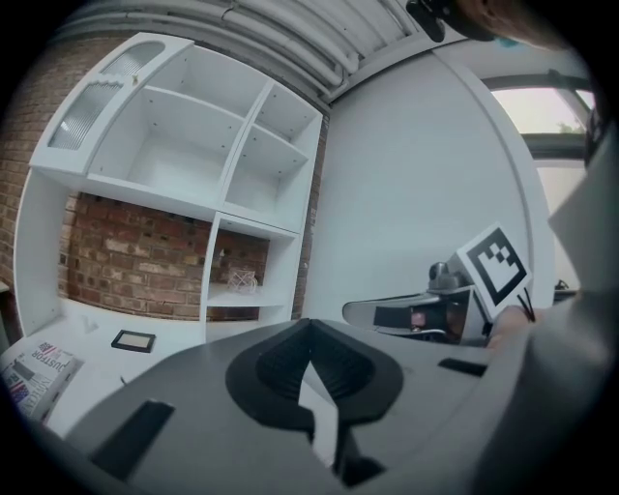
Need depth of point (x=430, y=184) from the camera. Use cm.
53.0 centimeters or so.
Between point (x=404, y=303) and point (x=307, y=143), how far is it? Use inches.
Looks like 29.4 inches.
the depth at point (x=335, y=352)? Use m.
About 0.076 meters from the camera.
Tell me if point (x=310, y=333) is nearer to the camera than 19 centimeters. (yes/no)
Yes.
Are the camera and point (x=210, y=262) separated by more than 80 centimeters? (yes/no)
No.
